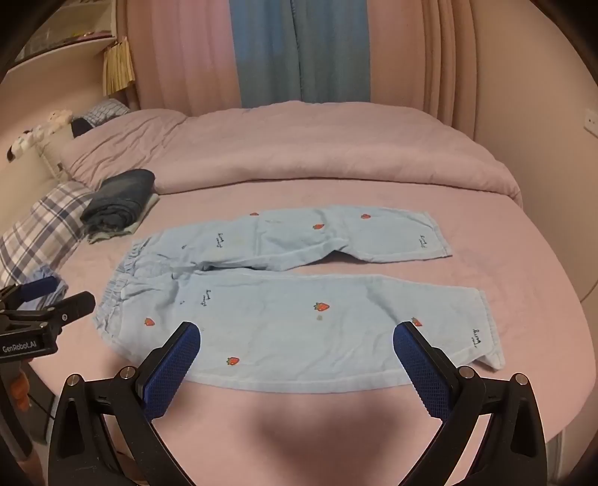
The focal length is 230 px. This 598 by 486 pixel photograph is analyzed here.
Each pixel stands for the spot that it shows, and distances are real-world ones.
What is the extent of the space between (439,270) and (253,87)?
1.308 metres

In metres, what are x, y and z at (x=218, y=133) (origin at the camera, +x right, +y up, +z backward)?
(-0.341, 0.520, -0.852)

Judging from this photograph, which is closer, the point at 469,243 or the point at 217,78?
the point at 469,243

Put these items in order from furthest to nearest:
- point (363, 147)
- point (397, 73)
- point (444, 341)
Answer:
point (397, 73)
point (363, 147)
point (444, 341)

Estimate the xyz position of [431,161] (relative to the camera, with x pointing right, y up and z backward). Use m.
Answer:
(0.360, 0.253, -0.514)

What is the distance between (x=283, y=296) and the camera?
0.341 metres

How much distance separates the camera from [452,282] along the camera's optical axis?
12.70 inches

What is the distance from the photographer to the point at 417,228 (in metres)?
0.411

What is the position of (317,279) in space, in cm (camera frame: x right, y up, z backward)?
(3.0, -3.7, -35.7)

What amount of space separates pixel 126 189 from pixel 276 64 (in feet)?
3.367

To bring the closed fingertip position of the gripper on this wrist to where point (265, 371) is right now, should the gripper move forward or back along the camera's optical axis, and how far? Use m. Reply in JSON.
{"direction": "forward", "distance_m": 0.133}

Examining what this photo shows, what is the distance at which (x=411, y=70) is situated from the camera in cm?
87.6

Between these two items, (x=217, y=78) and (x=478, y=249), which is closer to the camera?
(x=478, y=249)

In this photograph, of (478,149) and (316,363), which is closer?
(316,363)

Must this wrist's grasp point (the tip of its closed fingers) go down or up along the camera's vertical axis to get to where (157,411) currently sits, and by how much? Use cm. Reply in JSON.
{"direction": "down", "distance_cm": 2.4}

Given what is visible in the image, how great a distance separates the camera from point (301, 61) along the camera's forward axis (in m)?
0.912

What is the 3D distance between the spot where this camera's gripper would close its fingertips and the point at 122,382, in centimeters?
9.8

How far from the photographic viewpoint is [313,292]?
0.341m

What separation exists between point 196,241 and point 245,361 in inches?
10.67

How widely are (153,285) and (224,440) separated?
28.8 cm

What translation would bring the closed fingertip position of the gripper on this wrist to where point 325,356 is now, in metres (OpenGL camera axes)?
(0.034, -0.091, -0.140)

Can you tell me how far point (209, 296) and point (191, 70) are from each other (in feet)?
4.628

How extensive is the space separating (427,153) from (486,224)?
257mm

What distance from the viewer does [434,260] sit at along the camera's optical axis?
36.1 centimetres

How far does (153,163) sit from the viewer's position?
2.360 feet

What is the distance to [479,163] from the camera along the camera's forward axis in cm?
49.1

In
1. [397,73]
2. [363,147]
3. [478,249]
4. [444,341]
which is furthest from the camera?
[397,73]
